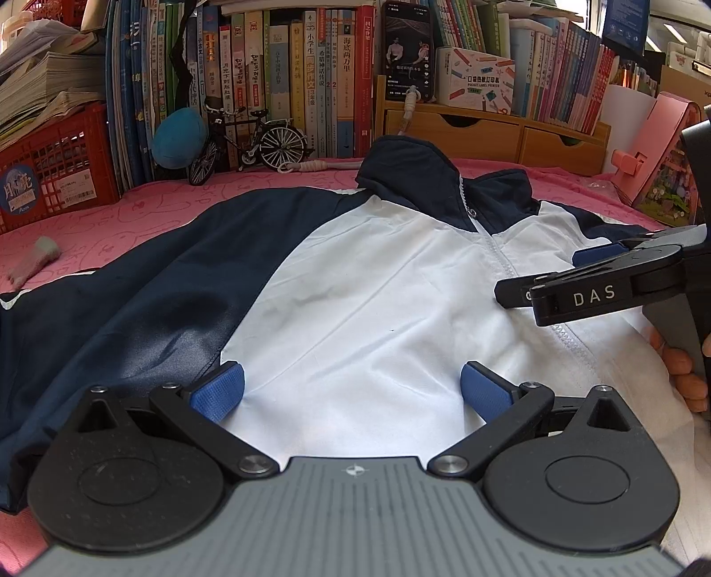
Looking through the camera, the surface at (422, 389) is about 137 millimetres away.
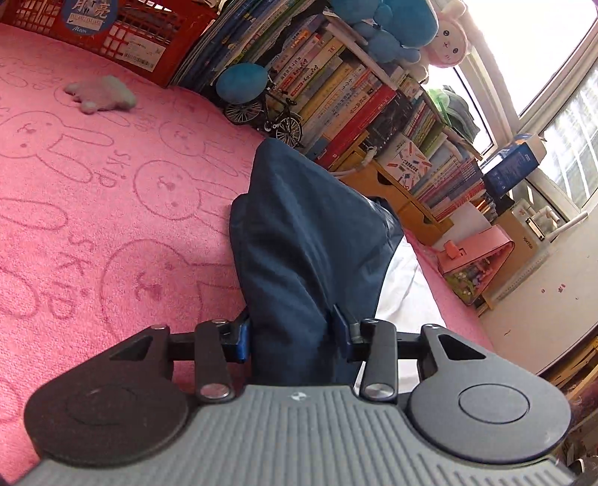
Looking through the camera, the surface at (332, 47) is about 398 millimetres away.
